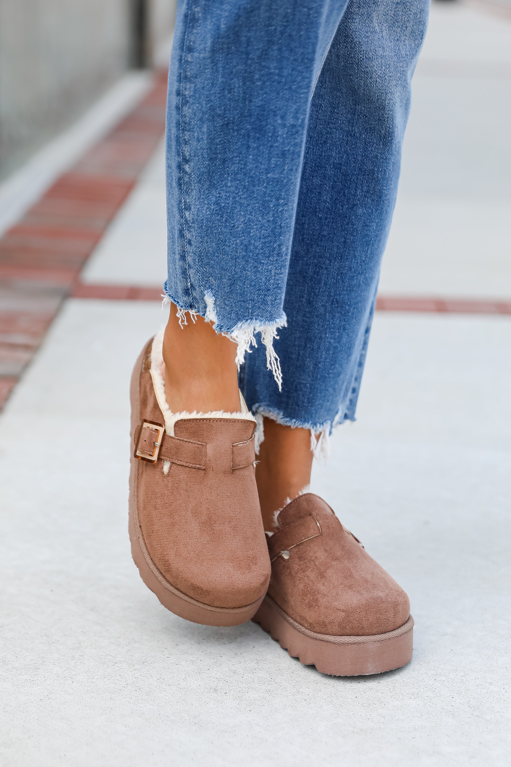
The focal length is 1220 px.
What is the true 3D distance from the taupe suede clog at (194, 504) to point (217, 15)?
35.8 cm.
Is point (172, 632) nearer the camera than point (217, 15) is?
Nope.
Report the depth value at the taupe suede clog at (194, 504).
93.1 cm.
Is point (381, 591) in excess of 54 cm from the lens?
Yep.
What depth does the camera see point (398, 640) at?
92.9 cm.
